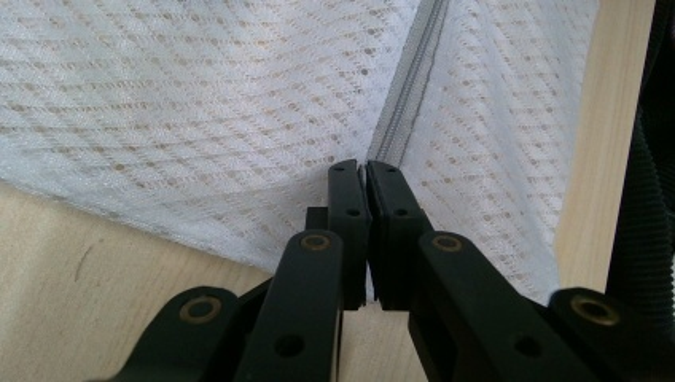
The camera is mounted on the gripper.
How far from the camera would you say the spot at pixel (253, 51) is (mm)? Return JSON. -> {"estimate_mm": 107}
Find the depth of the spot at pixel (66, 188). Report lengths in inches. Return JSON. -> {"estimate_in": 3.5}
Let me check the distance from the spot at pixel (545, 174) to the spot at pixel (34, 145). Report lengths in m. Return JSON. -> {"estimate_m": 0.168}
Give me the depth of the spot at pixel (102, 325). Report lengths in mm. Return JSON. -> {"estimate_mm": 91}
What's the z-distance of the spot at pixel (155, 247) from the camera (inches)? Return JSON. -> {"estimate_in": 3.8}
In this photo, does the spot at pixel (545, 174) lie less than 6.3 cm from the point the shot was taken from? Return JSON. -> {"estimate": false}
